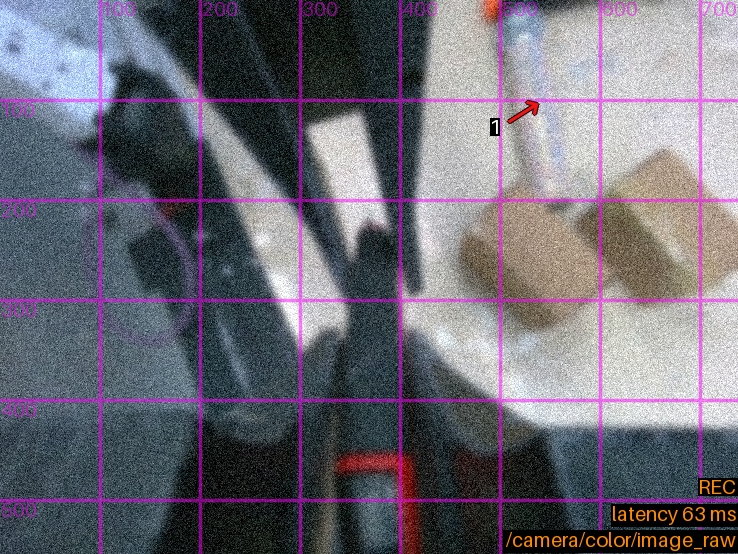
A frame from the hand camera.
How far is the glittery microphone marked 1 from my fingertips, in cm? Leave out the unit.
41.6

